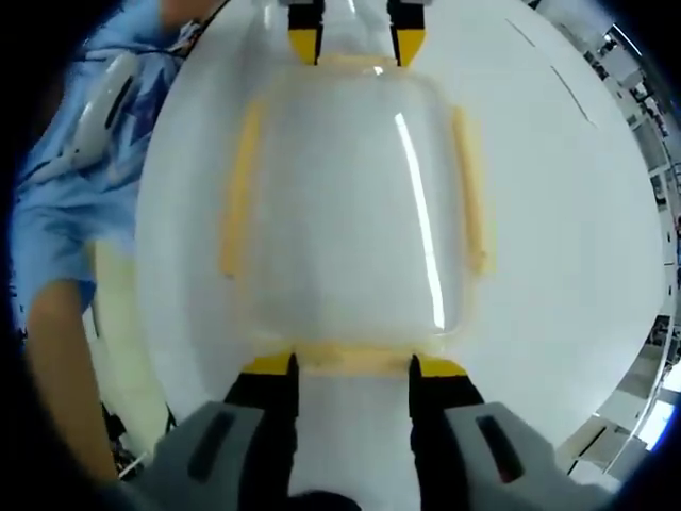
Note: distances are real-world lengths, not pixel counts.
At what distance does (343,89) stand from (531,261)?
0.182 meters

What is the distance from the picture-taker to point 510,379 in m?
0.117

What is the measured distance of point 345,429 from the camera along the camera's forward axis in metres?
0.114

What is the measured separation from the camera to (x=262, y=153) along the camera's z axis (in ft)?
0.407

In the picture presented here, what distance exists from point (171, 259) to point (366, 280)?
13.5 centimetres

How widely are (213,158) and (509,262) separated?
21.4cm

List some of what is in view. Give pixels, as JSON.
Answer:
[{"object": "blue sleeve", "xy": [75, 181]}]

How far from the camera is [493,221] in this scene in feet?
0.406

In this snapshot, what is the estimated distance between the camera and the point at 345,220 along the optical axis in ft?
0.400

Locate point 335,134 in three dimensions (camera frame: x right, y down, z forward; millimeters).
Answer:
(-12, -77, 125)

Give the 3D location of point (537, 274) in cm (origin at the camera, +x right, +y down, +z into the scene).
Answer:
(13.3, 1.2, 12.2)

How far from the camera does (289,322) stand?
0.118 meters

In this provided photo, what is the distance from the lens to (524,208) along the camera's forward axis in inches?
4.92

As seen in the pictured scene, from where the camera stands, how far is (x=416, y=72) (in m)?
0.131

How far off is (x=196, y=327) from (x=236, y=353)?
0.035 metres
